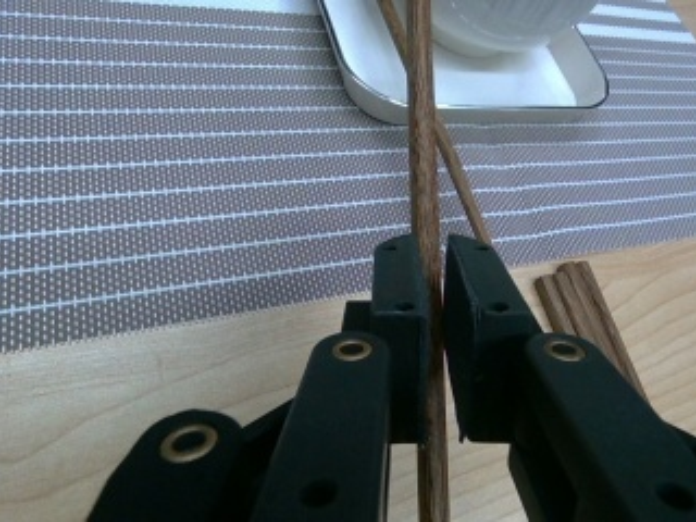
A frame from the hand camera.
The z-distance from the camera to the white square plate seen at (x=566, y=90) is 0.255 metres.
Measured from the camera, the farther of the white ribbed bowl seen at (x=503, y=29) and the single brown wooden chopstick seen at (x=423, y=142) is the white ribbed bowl.
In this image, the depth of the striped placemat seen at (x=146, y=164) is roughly 0.179 metres.
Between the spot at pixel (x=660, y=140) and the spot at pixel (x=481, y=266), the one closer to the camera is the spot at pixel (x=481, y=266).
